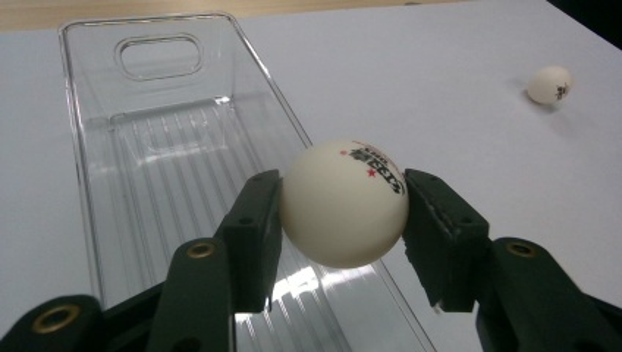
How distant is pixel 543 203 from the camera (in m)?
0.270

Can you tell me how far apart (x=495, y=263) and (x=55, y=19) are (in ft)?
1.389

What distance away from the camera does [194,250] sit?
0.223 ft

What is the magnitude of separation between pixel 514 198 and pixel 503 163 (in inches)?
1.52

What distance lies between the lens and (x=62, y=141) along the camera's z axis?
22.0 cm

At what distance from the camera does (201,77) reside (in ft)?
0.805

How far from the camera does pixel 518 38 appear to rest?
442 millimetres

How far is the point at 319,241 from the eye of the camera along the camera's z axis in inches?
3.06

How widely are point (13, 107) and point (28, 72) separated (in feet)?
0.126

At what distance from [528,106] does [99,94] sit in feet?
1.351

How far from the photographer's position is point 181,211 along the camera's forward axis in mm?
206

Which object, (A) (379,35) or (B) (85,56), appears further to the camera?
(A) (379,35)

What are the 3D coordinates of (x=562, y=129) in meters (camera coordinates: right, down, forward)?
(0.268, -0.050, 0.337)

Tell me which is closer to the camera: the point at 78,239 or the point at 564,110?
the point at 78,239

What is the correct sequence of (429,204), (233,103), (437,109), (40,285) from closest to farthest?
(429,204) < (40,285) < (233,103) < (437,109)

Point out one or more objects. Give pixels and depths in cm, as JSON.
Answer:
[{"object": "bin", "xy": [96, 147], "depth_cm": 22.1}, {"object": "white ping-pong ball", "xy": [344, 203], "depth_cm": 7.3}]

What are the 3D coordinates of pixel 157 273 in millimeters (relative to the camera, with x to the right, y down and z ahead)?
(-89, 56, 183)

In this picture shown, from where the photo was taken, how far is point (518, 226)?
0.250m
